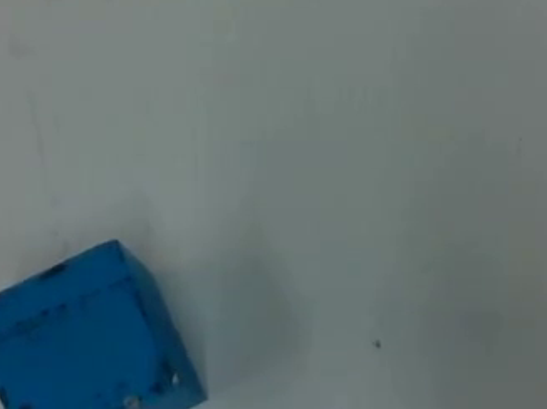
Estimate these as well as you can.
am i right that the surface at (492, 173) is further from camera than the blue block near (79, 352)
yes
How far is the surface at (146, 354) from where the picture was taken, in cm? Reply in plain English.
The surface at (146, 354) sits 30 cm from the camera.
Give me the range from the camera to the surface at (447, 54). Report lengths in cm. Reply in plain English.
The estimated depth of the surface at (447, 54) from the camera is 37 cm.
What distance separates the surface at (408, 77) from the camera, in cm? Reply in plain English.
The surface at (408, 77) sits 37 cm from the camera.
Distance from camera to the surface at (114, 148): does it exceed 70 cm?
no
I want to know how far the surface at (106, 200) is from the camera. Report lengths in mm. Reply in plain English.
The estimated depth of the surface at (106, 200) from the camera is 366 mm.
